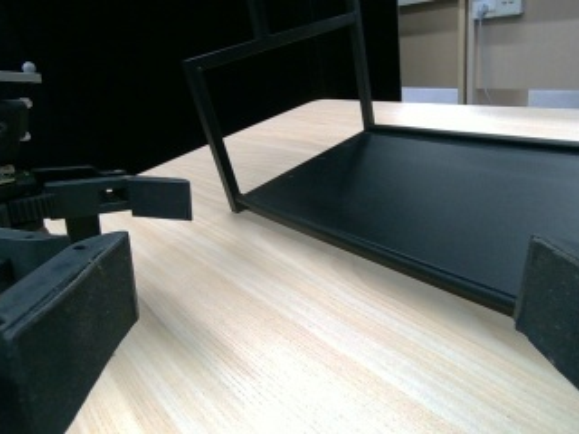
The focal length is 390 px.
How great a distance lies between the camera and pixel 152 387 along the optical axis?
213mm

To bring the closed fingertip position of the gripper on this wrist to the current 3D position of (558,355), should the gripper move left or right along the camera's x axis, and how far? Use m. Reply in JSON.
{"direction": "right", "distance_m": 0.046}

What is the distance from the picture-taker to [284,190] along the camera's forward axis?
0.38 meters

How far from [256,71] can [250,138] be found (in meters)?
0.77

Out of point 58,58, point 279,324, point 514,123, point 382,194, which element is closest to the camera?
point 279,324

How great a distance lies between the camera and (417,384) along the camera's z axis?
0.19 metres

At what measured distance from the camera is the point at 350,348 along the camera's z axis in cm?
21.6

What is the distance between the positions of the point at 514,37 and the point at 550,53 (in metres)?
0.14

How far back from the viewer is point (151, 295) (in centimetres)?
29.0

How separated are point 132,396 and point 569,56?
1693mm

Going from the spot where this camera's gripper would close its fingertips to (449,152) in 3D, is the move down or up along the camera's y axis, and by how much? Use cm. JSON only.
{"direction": "up", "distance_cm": 6.9}

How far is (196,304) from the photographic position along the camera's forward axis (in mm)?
271

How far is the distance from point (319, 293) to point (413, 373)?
0.08m

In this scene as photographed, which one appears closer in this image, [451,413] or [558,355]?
[558,355]

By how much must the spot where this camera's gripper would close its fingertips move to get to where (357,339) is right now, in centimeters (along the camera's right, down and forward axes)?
(3.0, 6.2, 10.7)

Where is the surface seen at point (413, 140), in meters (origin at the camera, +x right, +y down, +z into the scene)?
(0.134, -0.083, 0.427)

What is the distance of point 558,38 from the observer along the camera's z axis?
1.36 m

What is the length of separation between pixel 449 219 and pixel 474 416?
150 millimetres

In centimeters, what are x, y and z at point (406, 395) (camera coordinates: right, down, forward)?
(5.4, 8.3, 18.3)

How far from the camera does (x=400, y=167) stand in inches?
14.76

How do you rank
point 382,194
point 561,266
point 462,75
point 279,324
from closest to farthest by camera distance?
point 561,266 → point 279,324 → point 382,194 → point 462,75

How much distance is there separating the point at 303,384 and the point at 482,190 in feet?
0.69

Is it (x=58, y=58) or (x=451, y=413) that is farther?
(x=58, y=58)

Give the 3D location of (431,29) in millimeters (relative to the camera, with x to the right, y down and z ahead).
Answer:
(619, -817, 1709)

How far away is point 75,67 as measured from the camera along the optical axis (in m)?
1.12

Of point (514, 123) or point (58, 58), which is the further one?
point (58, 58)

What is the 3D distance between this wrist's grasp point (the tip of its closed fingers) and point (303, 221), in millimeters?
211
